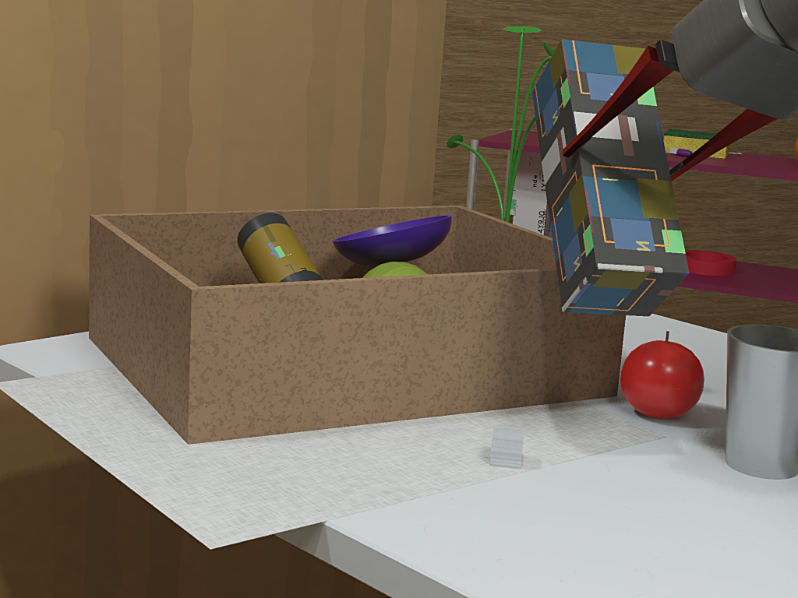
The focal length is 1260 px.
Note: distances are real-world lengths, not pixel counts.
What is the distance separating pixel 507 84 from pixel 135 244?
9.879 ft

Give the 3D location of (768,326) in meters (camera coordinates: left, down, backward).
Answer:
(-0.291, 0.022, -0.996)

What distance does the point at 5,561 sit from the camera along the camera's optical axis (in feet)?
4.419

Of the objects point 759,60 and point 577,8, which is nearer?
point 759,60

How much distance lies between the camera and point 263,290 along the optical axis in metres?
0.949

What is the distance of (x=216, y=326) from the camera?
0.939 m

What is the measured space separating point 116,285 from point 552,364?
0.387m

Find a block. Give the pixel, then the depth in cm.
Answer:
[506,448], 94.3 cm

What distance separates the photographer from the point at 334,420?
3.298 ft

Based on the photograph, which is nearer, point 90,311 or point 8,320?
point 90,311

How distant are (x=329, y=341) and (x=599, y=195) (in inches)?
9.50

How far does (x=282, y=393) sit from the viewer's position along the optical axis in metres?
0.978

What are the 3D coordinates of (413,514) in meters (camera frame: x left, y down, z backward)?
(-0.010, 0.145, -0.853)

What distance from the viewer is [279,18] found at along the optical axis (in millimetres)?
1448

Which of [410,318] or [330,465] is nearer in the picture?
[330,465]

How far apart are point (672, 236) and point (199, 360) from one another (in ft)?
1.166

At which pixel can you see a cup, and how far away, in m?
(762, 401), 0.941 m

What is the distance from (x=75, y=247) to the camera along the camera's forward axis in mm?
1325

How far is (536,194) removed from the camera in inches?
93.40
